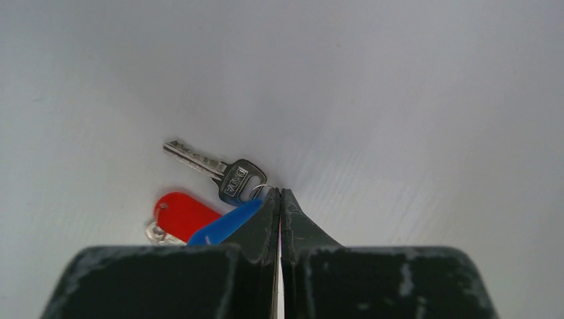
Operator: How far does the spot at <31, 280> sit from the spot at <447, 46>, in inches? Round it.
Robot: about 10 in
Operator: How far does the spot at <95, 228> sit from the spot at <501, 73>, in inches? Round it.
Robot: about 9 in
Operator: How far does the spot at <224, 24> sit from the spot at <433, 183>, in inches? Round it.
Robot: about 5 in
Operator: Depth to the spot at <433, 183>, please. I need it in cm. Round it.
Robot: about 16 cm
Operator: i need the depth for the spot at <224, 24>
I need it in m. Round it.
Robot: about 0.13 m
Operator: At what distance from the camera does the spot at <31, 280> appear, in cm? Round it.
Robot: about 15 cm
